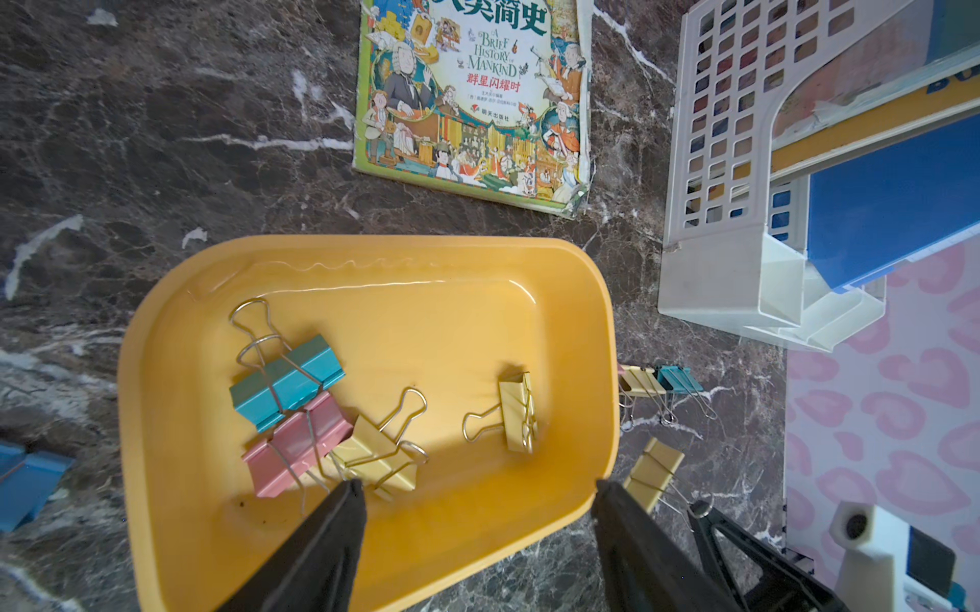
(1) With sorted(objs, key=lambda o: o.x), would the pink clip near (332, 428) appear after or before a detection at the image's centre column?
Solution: Before.
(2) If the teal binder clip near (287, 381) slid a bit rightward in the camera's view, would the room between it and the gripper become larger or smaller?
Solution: Smaller.
